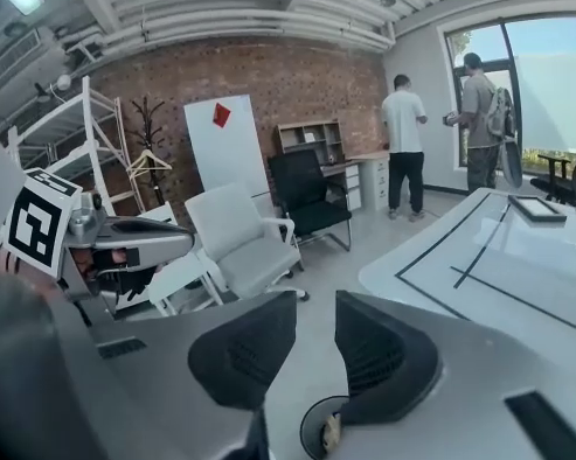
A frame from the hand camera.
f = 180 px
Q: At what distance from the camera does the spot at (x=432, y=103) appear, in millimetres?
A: The camera is 1722 mm from the spot at (x=432, y=103).
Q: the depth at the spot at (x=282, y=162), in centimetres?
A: Roughly 155.4 cm from the viewpoint.
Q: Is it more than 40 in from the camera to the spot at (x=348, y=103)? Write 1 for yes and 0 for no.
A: 1
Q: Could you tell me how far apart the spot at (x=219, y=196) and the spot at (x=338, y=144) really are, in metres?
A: The distance is about 1.782 m.
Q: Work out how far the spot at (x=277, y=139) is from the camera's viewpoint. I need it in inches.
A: Close to 76.8 in.
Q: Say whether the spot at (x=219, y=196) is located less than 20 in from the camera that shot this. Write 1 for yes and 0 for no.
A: 0
